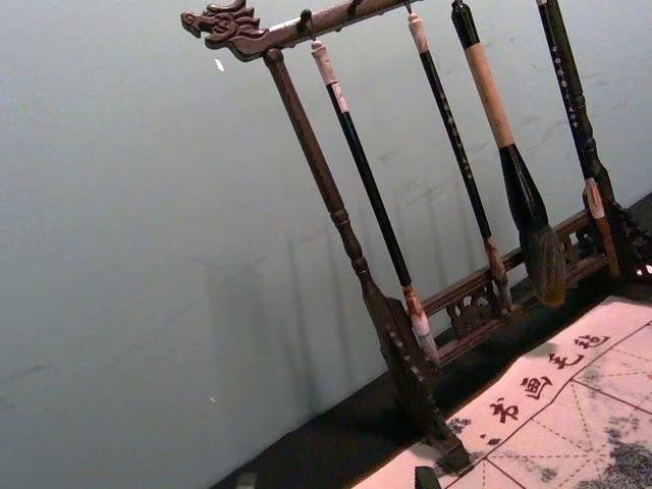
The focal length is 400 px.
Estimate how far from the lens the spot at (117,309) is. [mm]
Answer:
It's roughly 344mm from the lens.
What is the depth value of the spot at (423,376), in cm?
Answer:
27.4cm.
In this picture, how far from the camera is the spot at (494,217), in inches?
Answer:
The camera is 18.1in from the spot at (494,217).
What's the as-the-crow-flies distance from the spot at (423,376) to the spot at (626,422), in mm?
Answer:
Around 121mm, point to point.
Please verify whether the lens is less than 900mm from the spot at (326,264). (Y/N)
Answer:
Y
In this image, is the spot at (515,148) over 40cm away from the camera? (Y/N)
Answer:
N
